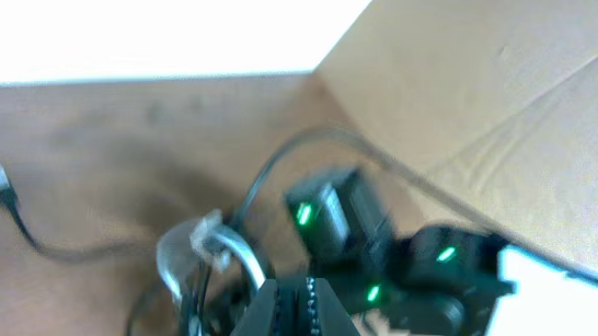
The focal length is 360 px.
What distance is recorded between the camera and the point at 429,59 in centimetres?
80.7

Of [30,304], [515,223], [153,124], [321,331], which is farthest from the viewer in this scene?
[515,223]

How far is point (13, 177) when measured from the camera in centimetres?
37.0

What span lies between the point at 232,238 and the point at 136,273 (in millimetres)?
167

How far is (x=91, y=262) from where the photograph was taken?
0.371 m

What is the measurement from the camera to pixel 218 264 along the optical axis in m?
0.298

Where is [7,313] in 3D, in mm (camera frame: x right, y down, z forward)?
(-257, 128, 306)

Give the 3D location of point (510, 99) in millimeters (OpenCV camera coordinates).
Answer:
(439, -143, 738)

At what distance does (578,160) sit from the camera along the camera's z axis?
0.699 metres

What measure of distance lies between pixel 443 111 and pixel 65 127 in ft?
2.410

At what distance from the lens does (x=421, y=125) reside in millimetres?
857

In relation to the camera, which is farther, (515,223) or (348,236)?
(515,223)

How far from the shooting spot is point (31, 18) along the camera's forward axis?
0.395 metres

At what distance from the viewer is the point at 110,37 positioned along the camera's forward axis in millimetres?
488

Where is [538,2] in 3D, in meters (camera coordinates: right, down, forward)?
(0.451, -0.312, 0.672)

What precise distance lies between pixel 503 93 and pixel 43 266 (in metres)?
0.826

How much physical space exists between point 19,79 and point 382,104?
0.724 meters

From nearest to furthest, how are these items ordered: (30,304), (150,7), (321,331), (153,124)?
(321,331), (30,304), (150,7), (153,124)

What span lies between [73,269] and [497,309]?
15.02 inches

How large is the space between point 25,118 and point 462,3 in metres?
0.792

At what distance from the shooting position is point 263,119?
707 millimetres

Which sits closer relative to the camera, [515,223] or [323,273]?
[323,273]

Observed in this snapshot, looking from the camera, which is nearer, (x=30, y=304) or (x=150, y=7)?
(x=30, y=304)
